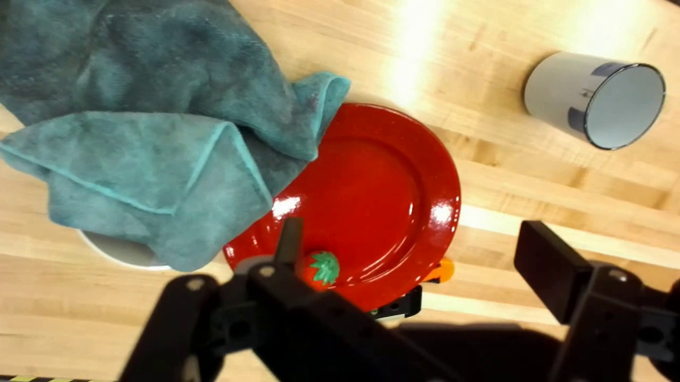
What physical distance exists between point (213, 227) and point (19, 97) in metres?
0.172

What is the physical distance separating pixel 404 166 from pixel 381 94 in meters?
0.078

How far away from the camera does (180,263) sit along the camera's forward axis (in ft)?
0.874

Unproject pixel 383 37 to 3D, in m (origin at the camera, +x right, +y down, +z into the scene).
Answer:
(0.039, -0.140, 0.356)

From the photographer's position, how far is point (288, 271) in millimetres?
115

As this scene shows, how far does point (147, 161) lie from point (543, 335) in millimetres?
225

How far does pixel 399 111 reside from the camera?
1.279ft

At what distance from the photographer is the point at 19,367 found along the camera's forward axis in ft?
1.484

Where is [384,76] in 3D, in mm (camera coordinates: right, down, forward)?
(42, -110, 372)

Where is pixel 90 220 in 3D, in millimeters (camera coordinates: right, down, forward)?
(-154, 18, 241)

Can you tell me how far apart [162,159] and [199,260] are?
0.248 feet

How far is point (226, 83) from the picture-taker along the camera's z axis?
0.961 ft

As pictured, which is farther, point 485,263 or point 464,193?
point 485,263

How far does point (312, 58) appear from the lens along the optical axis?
35.1 centimetres

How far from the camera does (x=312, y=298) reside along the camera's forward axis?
0.095 m

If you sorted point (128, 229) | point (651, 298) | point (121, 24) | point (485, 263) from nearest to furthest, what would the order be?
point (651, 298) → point (128, 229) → point (121, 24) → point (485, 263)

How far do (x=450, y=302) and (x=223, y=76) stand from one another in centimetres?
40.8

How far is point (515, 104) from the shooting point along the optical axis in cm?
41.0

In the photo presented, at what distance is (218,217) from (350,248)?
0.665 feet

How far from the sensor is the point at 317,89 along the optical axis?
12.36 inches

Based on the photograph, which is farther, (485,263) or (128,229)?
(485,263)

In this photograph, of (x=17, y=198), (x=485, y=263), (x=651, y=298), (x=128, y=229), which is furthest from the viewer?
(x=485, y=263)
